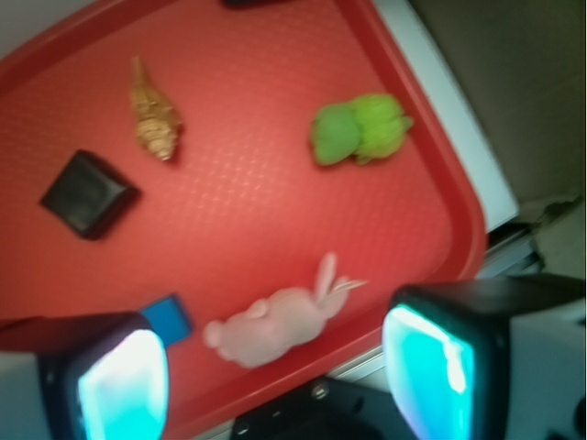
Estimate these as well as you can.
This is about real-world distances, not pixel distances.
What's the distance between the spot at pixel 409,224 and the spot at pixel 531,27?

14.4 cm

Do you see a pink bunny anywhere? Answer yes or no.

yes

